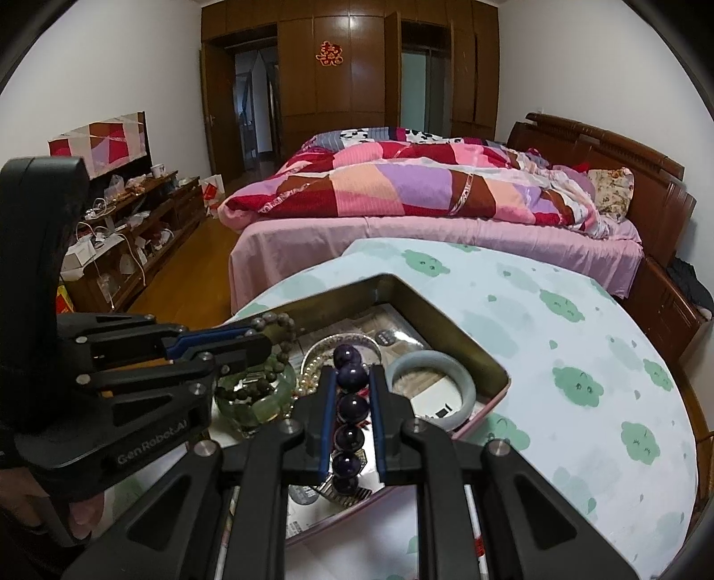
Query: Determine whether point <385, 203> is located at a distance greater than 10 inches from the camera. Write 1 for yes and 0 for no.
Result: 1
Query: Which of these two is further from the camera: point <456, 88>, point <542, 218>?
Result: Point <456, 88>, by depth.
Query: nearer the camera? point <351, 233> or point <252, 404>
Result: Pretty sure it's point <252, 404>.
Query: For point <208, 147> and point <209, 305>, which is farther from the camera?
Result: It would be point <208, 147>.
Query: Taking depth into account, what's the distance between point <209, 305> and point <351, 233> (inches)?
Result: My estimate is 33.9 inches.
Query: How far apart are point <208, 147> and point <542, 218> in real space, point to point (inches)?
Result: They're about 129.5 inches apart.
